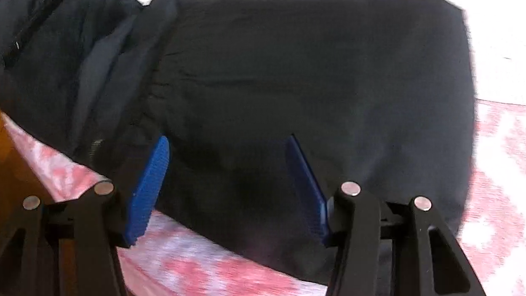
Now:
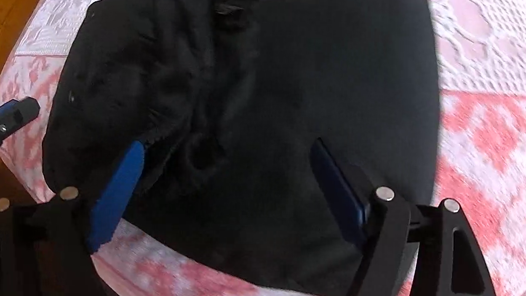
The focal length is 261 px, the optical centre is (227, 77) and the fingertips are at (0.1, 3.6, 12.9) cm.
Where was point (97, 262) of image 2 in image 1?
[122, 260]
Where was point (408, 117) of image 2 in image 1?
[440, 120]
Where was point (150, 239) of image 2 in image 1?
[186, 233]
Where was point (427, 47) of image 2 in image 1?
[460, 55]
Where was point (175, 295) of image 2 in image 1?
[205, 295]
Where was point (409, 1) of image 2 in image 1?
[444, 9]
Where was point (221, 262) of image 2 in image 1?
[264, 256]
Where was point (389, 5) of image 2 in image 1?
[424, 12]
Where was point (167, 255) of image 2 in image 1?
[201, 252]
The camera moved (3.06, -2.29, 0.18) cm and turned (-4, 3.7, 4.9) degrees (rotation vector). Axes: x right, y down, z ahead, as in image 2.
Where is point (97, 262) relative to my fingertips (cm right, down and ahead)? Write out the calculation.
Match in image 1: (122, 260)
Lens distortion: too large to triangulate
Depth ≈ 19.8 cm
Right of the camera ≈ -13.8 cm
Down from the camera ≈ 19.5 cm
Offset = (right, down, depth) − fingertips = (-13.8, 19.5, 19.8) − (0.1, 3.6, 12.9) = (-13.9, 15.9, 6.9) cm
Would closing now pinch that exact spot? no
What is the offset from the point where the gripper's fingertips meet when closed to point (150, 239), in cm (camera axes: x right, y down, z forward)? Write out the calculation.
Match in image 1: (186, 233)
Lens distortion: too large to triangulate
Depth ≈ 19.5 cm
Right of the camera ≈ -7.0 cm
Down from the camera ≈ 14.6 cm
Offset = (right, down, depth) − fingertips = (-7.0, 14.6, 19.5) − (0.1, 3.6, 12.9) = (-7.1, 11.0, 6.6) cm
Would closing now pinch that exact spot? no
